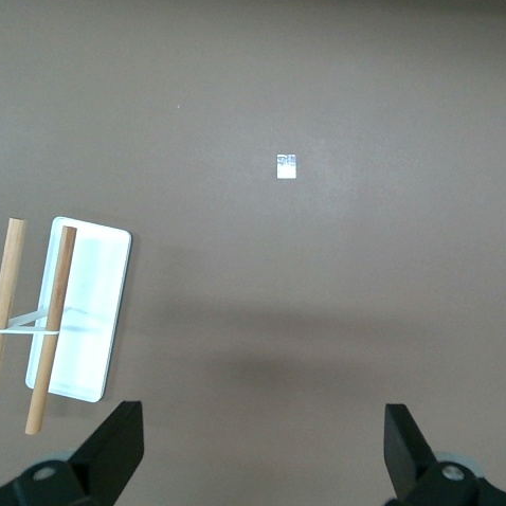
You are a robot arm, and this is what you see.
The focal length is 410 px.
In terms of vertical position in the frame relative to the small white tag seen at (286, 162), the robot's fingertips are further down.
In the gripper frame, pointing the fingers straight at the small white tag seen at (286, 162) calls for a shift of 3 mm right and 152 mm up.
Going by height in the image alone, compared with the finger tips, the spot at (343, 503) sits lower.
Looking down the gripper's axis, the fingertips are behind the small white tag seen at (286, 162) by 386 mm.
